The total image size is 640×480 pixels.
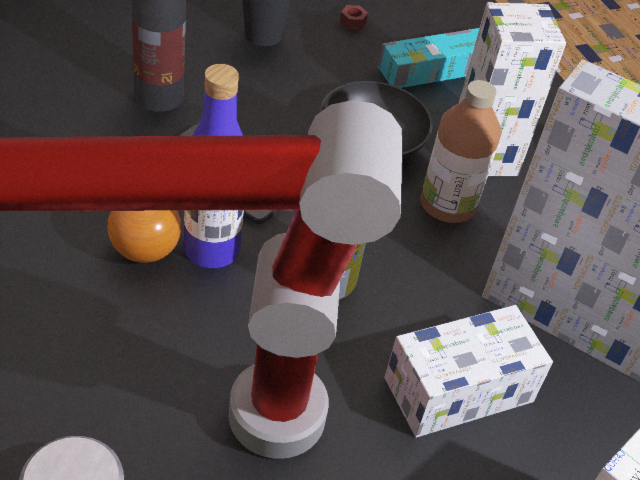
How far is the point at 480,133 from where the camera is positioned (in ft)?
3.442

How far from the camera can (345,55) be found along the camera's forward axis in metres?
1.323

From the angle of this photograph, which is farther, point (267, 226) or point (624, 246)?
point (267, 226)

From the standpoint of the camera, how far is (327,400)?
918 millimetres

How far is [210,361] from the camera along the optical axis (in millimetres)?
970

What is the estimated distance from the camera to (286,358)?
82.4 cm

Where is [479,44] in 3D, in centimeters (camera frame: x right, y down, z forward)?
(17.7, -21.7, 111.9)

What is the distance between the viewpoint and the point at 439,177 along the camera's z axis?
1100 mm

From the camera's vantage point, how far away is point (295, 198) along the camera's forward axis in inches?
27.03

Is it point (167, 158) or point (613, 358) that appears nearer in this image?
point (167, 158)

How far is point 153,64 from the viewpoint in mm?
1154

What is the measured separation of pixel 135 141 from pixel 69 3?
0.709 metres

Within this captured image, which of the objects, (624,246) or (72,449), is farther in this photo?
(624,246)

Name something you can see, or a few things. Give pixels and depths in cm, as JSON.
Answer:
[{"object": "box", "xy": [427, 58], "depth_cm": 127.4}]

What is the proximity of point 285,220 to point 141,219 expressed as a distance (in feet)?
0.584

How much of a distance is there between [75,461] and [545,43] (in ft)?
2.058

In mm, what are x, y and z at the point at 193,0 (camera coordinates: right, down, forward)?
(-172, -325, 1367)

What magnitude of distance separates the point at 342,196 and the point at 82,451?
350 millimetres
